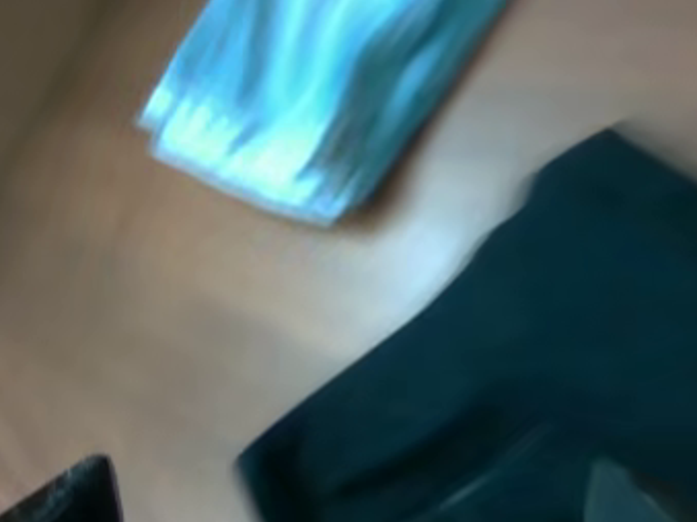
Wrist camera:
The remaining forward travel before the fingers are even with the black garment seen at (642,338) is 189 mm.
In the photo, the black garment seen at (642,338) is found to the right of the gripper.
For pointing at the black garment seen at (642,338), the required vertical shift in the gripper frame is down.
